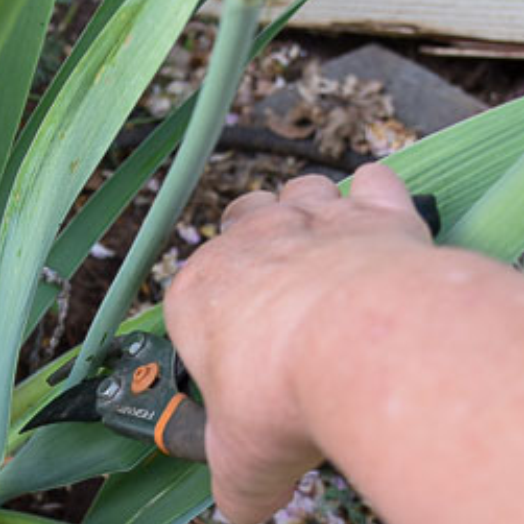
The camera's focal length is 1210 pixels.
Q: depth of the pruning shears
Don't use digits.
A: fifty-one centimetres
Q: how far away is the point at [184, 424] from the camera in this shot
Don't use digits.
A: forty-nine centimetres
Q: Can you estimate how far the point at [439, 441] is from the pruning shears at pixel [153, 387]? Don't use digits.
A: nineteen centimetres
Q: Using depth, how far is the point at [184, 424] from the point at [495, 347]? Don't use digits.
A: eighteen centimetres
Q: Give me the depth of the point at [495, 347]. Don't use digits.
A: thirty-three centimetres
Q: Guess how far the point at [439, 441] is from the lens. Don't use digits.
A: thirty-three centimetres
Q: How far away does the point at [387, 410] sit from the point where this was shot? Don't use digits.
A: thirty-five centimetres
